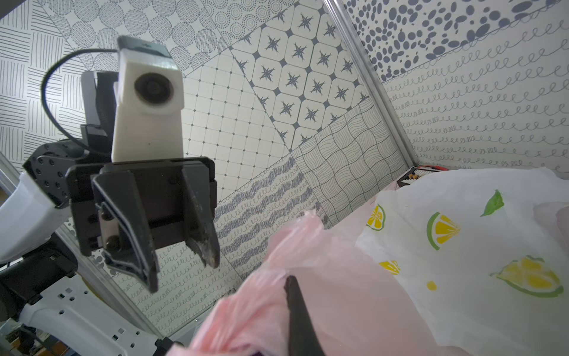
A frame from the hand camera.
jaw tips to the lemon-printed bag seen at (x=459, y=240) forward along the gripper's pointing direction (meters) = 0.196
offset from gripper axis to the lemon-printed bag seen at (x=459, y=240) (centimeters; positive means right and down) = [30.0, 15.7]
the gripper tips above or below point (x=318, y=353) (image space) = above
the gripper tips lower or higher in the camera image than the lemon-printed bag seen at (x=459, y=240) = lower
